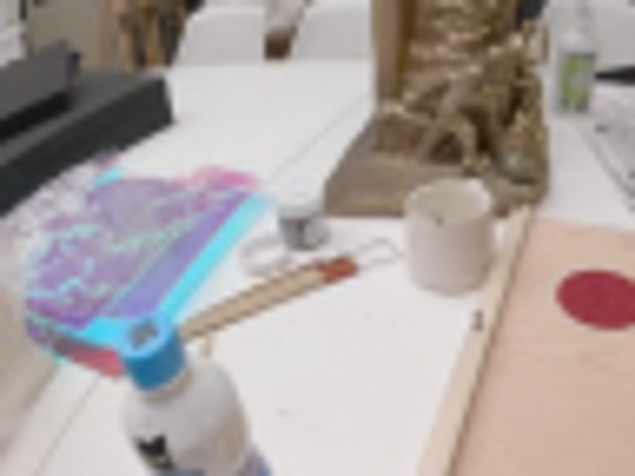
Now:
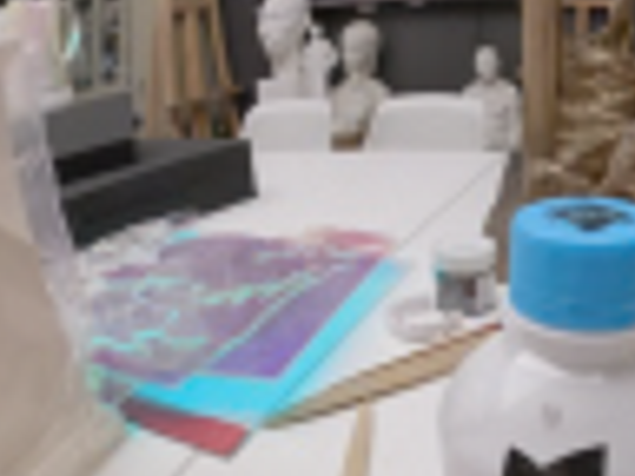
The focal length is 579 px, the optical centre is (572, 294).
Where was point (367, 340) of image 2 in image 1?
[221, 277]
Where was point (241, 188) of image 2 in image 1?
[161, 119]
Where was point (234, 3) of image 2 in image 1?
out of view
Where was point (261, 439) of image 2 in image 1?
hidden
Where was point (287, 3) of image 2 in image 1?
out of view
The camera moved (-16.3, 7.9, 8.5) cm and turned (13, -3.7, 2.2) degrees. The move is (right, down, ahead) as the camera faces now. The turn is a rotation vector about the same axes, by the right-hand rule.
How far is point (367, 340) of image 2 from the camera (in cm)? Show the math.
Match in image 1: (221, 277)
Lens distortion: too large to triangulate
Estimated depth ≈ 46.4 cm
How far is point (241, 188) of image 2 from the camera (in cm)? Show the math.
Match in image 1: (161, 119)
Lens distortion: too large to triangulate
Estimated depth ≈ 83.3 cm
